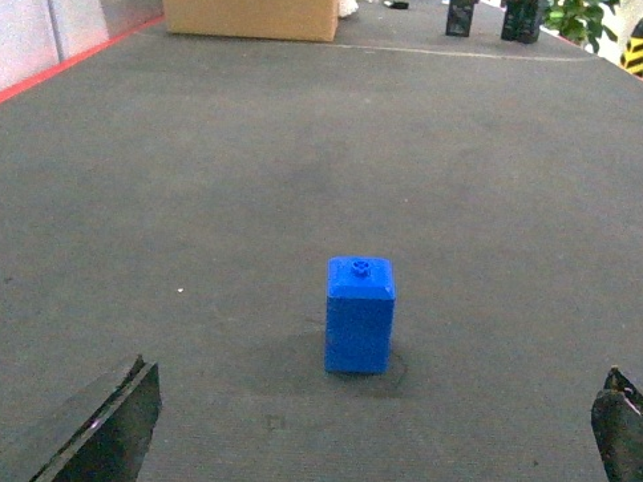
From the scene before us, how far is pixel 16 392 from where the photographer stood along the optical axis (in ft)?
1.191

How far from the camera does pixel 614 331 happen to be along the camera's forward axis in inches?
17.09

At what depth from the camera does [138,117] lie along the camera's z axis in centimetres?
86.2

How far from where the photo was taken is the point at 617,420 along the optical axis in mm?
94

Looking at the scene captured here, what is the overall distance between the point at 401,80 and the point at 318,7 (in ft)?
1.400

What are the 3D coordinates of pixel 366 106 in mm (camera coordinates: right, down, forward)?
(78, -240, 953)

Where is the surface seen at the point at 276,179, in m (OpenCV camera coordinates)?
(-0.056, -0.076, 0.669)

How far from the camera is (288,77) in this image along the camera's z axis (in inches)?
43.63

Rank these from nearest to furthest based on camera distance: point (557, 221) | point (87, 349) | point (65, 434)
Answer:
point (65, 434)
point (87, 349)
point (557, 221)

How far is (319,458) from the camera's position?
324 millimetres

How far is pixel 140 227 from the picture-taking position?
55.7 centimetres

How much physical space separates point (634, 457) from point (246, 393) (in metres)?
0.305

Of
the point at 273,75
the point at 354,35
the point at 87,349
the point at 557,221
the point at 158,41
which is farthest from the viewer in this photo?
the point at 354,35

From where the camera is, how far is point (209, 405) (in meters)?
0.358

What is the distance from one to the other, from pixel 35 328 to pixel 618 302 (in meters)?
0.489

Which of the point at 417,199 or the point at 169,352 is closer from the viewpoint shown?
the point at 169,352

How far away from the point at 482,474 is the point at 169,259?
328 millimetres

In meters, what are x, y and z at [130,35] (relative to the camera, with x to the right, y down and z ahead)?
(-0.511, -0.554, 1.444)

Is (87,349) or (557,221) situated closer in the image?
(87,349)

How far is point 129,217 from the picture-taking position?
0.577 meters

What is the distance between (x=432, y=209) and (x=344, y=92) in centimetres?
49.3

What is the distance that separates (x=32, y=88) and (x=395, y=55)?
82.6 cm

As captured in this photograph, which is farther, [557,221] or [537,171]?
[537,171]
